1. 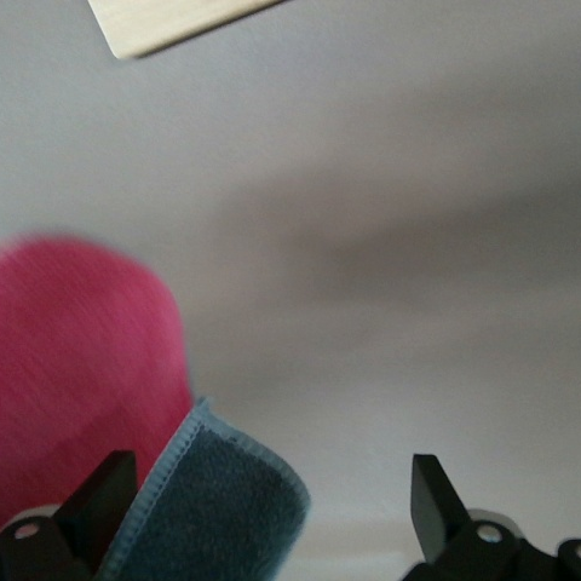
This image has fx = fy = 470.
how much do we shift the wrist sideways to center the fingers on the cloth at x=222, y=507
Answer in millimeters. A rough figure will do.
left by 18
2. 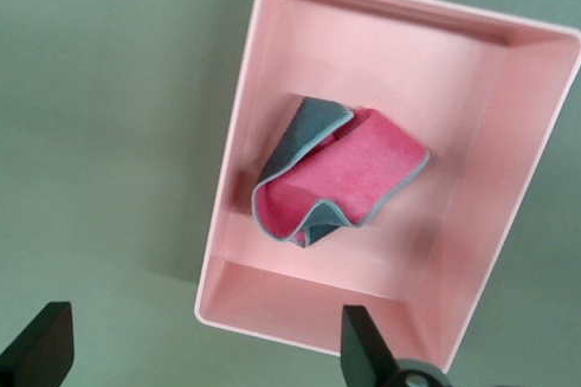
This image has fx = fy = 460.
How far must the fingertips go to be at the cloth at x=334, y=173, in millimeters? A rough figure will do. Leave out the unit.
302
